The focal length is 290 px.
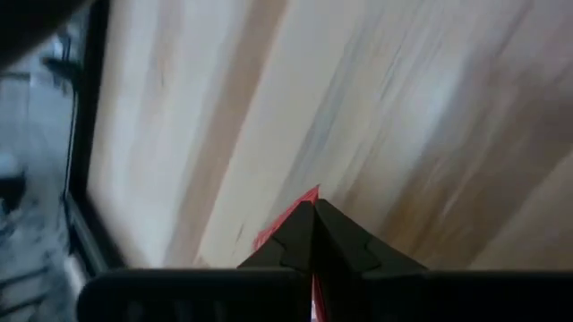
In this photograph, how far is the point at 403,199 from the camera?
0.384 feet

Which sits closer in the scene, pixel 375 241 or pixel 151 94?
pixel 375 241

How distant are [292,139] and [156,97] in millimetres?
149

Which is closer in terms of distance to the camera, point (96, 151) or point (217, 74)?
point (217, 74)

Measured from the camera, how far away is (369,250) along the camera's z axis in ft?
0.218

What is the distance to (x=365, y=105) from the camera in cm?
12.3

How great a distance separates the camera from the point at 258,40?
0.518 ft

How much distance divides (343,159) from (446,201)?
1.78 inches

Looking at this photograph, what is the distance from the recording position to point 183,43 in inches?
8.08

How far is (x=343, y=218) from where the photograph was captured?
87mm

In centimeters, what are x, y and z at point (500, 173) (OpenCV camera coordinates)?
(7.0, 0.3, 9.5)

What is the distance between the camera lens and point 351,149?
0.425ft

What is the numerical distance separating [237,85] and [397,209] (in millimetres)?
113

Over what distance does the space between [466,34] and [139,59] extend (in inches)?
9.85

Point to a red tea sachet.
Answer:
(278,222)

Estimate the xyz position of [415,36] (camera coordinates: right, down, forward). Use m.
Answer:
(0.047, -0.047, 0.107)

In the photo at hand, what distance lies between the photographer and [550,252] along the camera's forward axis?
0.292 feet

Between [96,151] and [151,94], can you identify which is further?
[96,151]
